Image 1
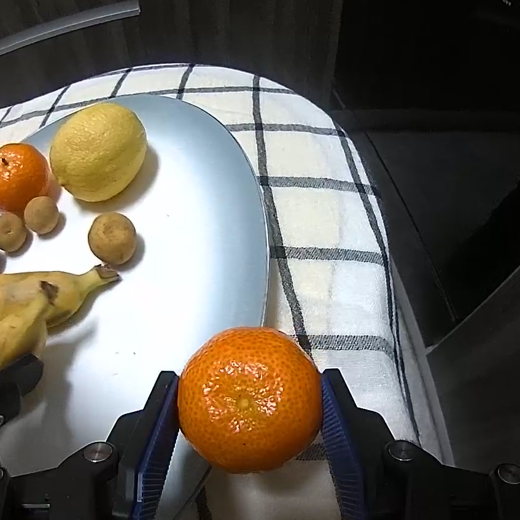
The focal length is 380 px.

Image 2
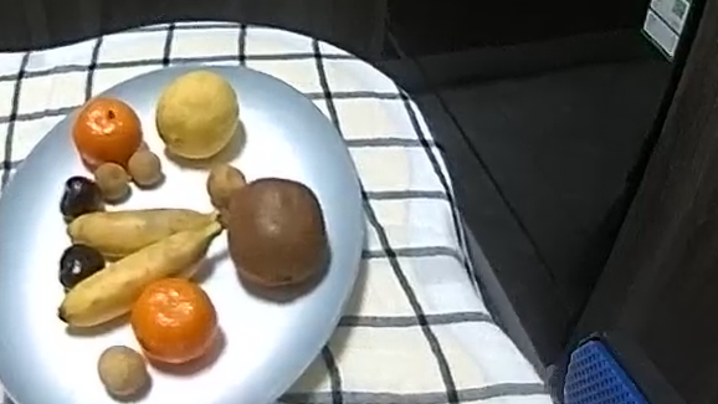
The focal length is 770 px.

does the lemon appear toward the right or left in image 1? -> Left.
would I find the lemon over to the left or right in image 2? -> Left.
